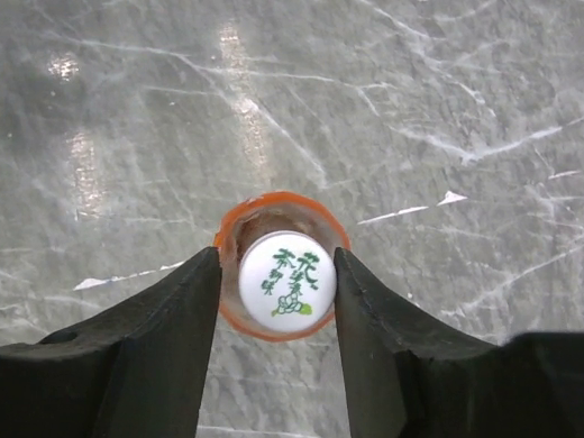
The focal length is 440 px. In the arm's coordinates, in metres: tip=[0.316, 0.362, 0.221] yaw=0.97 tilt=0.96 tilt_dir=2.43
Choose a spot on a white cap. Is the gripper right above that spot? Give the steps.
White cap: pixel (288, 276)
Spot straight below the gripper: (274, 258)
Error right in the image ≈ 0.002 m
Error up in the image ≈ -0.005 m
Image right, in the arm's axes = (cos(yaw), sin(yaw)) = (cos(0.97), sin(0.97)) = (0.565, 0.825)
Image up, in the arm's axes = (-sin(yaw), cos(yaw)) = (-0.825, 0.565)
Move = error right × image right + error up × image up = 0.002 × (0.565, 0.825) + (-0.005) × (-0.825, 0.565) = (0.005, -0.001) m
New position = tip + move = (0.316, 0.362) + (0.005, -0.001) = (0.321, 0.361) m
Distance to move = √(0.005² + (-0.001)²) = 0.005 m
Lined up (within 0.02 m)? 0.005 < 0.02, so yes
